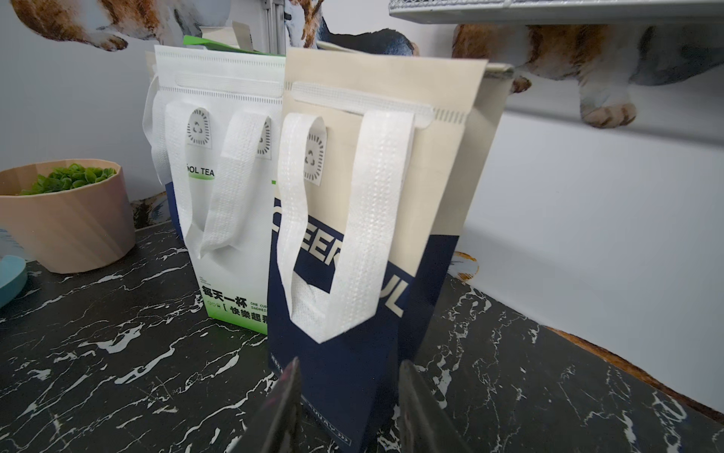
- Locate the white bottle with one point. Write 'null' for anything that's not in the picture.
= null
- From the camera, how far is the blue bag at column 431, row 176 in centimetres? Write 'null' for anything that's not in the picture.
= 11.5
